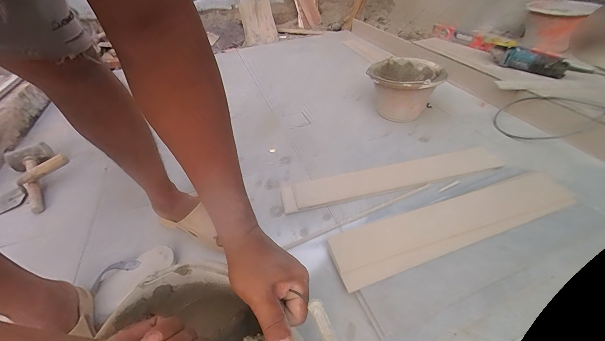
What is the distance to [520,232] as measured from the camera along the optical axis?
0.565m

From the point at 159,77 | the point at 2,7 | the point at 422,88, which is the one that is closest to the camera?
the point at 159,77

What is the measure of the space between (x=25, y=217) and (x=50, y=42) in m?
0.624

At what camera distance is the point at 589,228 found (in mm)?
592

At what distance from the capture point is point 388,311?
477mm

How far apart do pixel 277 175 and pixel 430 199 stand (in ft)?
1.407

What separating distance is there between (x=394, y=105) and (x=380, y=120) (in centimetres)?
8.0

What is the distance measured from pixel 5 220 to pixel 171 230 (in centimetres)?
45.9

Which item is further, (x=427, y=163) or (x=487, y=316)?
(x=427, y=163)

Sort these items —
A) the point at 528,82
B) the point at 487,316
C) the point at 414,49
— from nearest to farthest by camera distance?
the point at 487,316
the point at 528,82
the point at 414,49

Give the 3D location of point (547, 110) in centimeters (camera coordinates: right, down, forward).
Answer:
(83.8, -20.5, 88.4)

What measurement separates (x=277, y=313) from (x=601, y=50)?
1773 mm

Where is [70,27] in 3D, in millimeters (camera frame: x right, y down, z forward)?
(-319, -197, 355)

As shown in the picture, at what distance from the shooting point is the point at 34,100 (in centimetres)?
112.9

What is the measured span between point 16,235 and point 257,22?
1721 mm

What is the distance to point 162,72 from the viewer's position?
0.776ft

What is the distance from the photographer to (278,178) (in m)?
0.769

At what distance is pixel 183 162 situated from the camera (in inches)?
10.77

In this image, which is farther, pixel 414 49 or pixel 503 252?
pixel 414 49

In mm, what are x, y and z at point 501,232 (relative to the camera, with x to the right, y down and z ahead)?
(437, 136, 567)

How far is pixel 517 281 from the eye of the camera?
1.674ft

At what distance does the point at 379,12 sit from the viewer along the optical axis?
2.099 metres

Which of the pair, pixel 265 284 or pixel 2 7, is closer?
pixel 265 284
